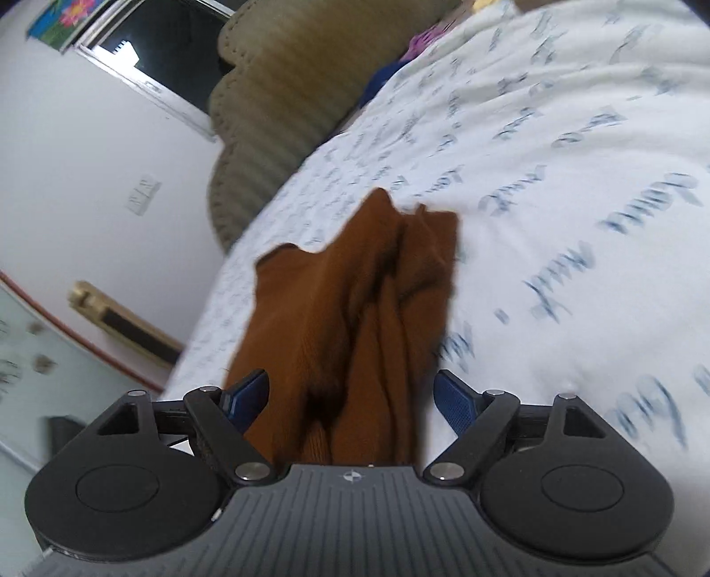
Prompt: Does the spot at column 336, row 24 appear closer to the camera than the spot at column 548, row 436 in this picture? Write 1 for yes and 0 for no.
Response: 0

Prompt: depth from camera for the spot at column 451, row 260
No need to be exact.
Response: 14 cm.

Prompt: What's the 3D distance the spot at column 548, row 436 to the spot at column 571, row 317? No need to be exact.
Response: 4 cm.

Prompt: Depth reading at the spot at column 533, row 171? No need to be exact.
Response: 13 cm.

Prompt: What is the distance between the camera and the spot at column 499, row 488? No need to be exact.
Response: 5 cm.

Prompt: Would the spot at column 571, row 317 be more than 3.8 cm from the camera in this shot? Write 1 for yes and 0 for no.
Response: 1

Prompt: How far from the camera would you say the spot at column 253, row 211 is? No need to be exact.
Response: 128 cm.

